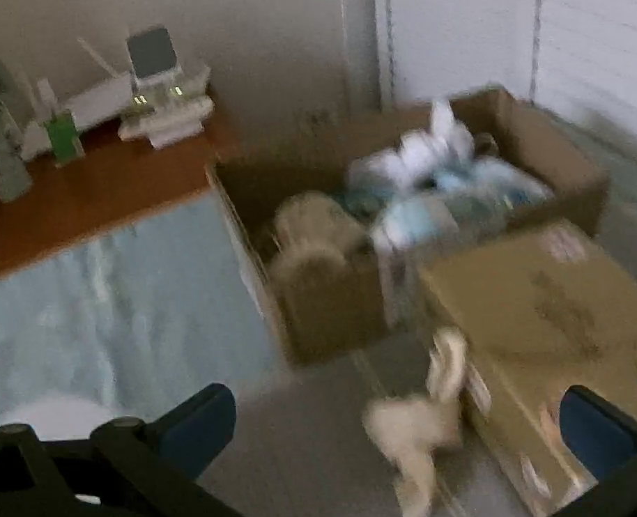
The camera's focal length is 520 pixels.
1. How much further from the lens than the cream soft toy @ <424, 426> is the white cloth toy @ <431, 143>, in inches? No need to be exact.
5 inches
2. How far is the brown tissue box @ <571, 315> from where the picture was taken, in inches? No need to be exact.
8 inches
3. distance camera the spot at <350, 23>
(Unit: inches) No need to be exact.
36 inches
